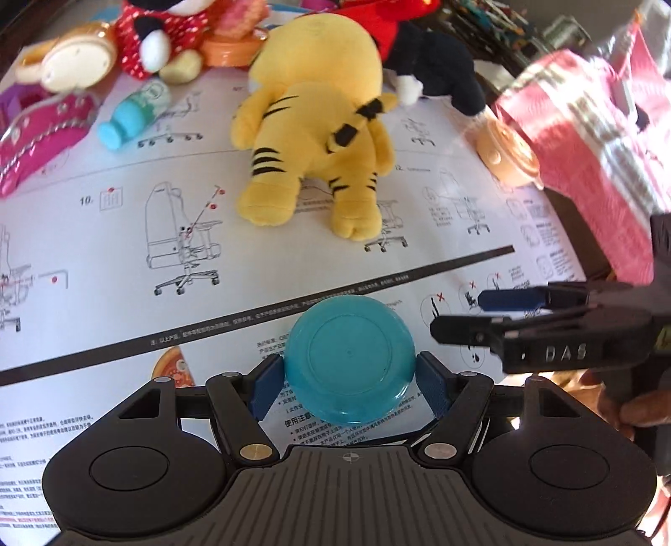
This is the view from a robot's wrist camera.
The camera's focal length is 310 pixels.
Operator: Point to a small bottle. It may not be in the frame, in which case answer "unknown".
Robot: (134, 113)
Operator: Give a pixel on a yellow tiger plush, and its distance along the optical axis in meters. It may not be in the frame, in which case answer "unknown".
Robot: (318, 125), 0.180 m
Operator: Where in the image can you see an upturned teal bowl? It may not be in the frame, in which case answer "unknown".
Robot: (350, 357)
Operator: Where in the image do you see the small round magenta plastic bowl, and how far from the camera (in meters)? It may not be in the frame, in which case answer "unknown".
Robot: unknown
